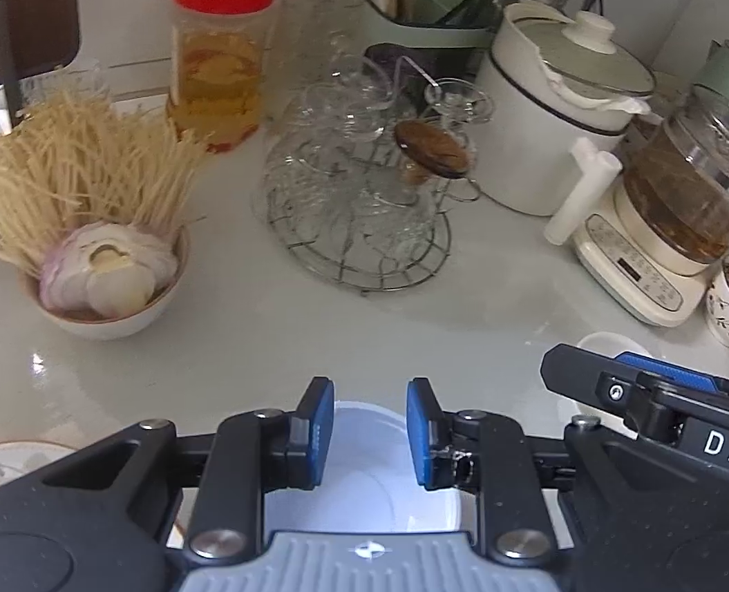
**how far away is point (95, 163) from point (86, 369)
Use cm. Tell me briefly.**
Point (95, 163) lies at a distance from point (86, 369) of about 14.1 centimeters.

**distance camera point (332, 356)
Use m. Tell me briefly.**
In camera coordinates, point (332, 356) has a depth of 0.386 meters.

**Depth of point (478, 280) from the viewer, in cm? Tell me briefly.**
The estimated depth of point (478, 280) from the camera is 47.2 centimeters.

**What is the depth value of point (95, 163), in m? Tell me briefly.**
The camera sees point (95, 163) at a depth of 0.292 meters.

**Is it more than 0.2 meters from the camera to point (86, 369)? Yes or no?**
yes

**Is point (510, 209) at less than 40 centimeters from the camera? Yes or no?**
no

